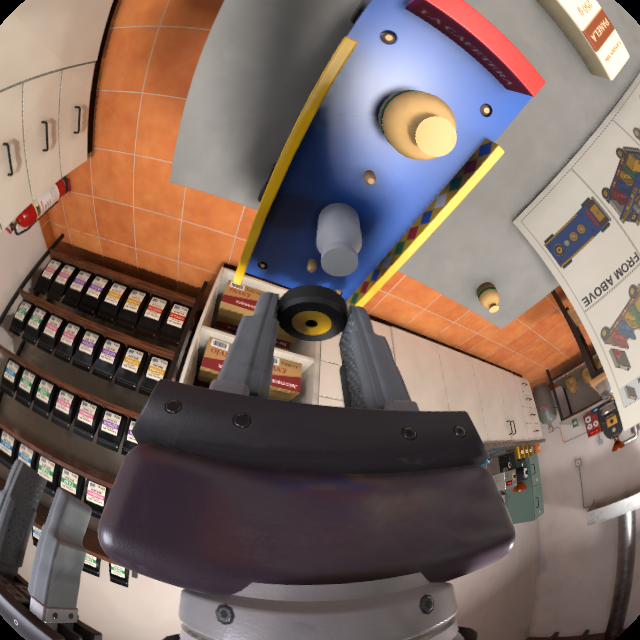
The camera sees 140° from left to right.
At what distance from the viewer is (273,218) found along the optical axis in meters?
0.148

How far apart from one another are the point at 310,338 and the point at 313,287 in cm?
3.6

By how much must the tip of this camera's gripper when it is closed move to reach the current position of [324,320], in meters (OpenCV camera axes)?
(0.008, 0.000, -0.012)

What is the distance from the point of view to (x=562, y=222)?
19.1 centimetres

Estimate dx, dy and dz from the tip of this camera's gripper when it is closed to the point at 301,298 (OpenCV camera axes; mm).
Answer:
(-4, -11, -23)

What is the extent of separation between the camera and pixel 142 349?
1.186 m

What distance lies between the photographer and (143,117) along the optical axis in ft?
2.353

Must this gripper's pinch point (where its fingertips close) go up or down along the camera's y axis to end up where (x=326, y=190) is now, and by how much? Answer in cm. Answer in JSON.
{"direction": "up", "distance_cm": 7.1}

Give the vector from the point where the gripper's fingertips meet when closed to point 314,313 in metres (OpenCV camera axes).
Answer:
(0.003, -0.003, -0.016)

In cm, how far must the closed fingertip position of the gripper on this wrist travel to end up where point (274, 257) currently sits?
5.3

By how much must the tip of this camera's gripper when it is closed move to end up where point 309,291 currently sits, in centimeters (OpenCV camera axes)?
(0.0, -1.4, -2.1)

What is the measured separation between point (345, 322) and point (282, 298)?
0.037 m

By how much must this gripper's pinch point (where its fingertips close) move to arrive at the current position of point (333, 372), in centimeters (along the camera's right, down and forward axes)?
(7.2, 25.7, 111.5)

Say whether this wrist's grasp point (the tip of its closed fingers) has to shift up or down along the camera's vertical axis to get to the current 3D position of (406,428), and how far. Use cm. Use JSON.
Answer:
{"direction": "down", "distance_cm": 2.9}

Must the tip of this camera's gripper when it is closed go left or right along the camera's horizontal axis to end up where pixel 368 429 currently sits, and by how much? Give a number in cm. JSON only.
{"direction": "right", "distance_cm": 1.8}

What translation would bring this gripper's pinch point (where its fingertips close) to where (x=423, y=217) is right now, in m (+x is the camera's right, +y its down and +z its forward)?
(0.066, -0.060, -0.017)

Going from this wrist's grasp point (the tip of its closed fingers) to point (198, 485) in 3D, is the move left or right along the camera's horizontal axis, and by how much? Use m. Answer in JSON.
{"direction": "left", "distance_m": 0.018}

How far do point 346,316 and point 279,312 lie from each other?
0.119ft

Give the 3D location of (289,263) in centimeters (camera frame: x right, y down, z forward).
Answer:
(-2.1, -3.9, 17.7)

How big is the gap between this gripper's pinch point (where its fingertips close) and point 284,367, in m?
1.132
